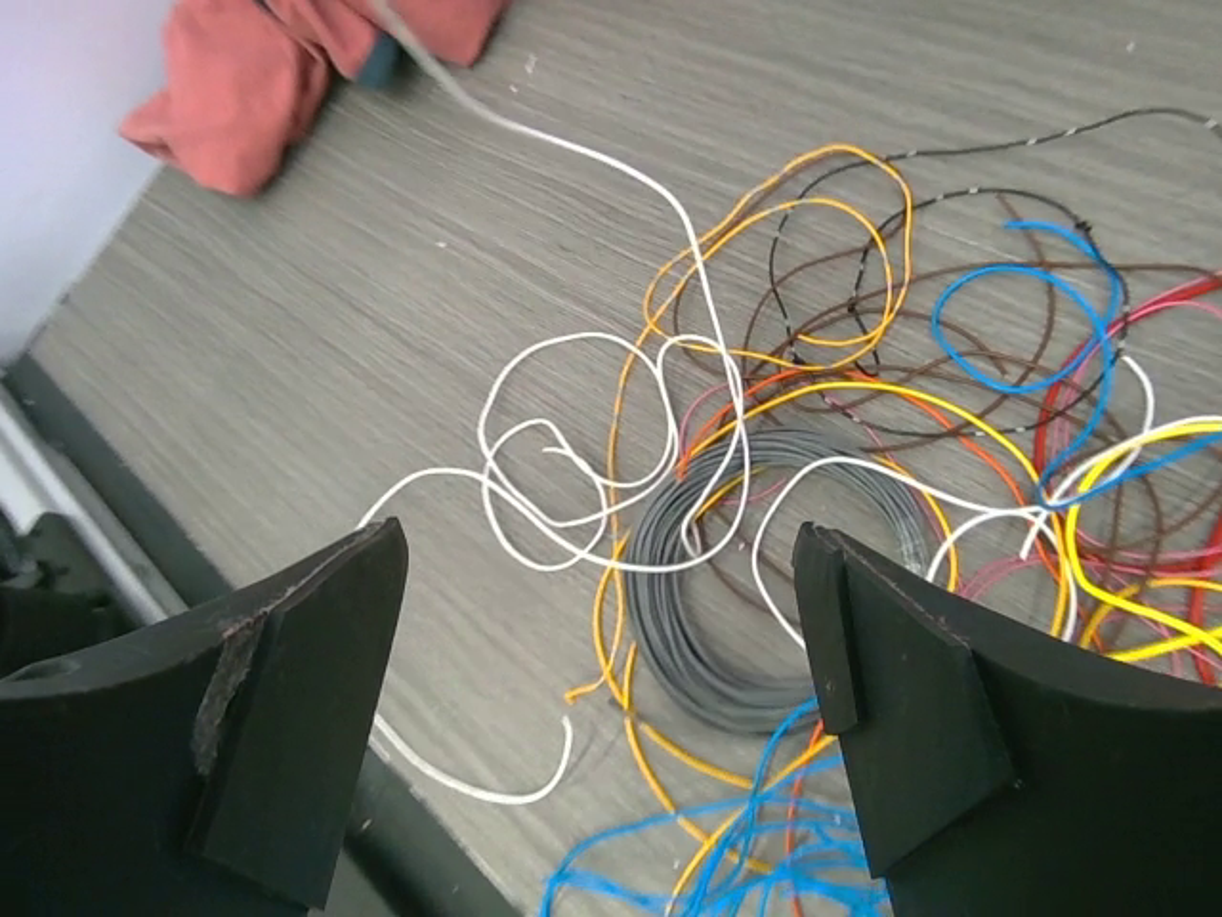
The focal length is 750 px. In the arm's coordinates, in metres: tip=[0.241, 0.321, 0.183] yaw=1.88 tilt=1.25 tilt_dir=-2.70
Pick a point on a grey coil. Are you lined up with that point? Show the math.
Grey coil: at (739, 702)
Going straight down, the gripper lands at: (759, 638)
Gap right in the picture ≈ -0.009 m
Gap up in the picture ≈ -0.024 m
Picture right, in the arm's axes = (cos(yaw), sin(yaw)) = (cos(1.88), sin(1.88)) = (-0.304, 0.953)
Picture up, in the arm's axes = (-sin(yaw), cos(yaw)) = (-0.953, -0.304)
Move = gap right × picture right + gap up × picture up = -0.009 × (-0.304, 0.953) + (-0.024) × (-0.953, -0.304) = (0.026, -0.001) m
Goal = tip + move = (0.241, 0.321) + (0.026, -0.001) = (0.267, 0.320) m
Length of the move = √(0.026² + (-0.001)²) = 0.026 m
Lined up (within 0.02 m)? 0.026 ≥ 0.02, so no
